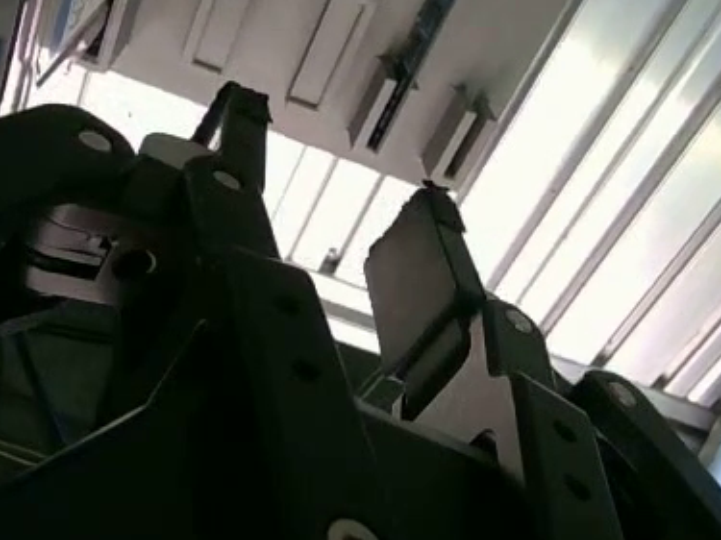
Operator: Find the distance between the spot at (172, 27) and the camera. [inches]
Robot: Roughly 12.0 in.
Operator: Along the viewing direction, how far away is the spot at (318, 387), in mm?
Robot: Roughly 80 mm.
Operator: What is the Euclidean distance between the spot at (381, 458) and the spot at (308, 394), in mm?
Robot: Roughly 13 mm.
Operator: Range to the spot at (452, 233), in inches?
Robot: Roughly 5.7 in.
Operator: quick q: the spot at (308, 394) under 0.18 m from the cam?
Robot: Yes.
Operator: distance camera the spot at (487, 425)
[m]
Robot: Roughly 0.103 m.
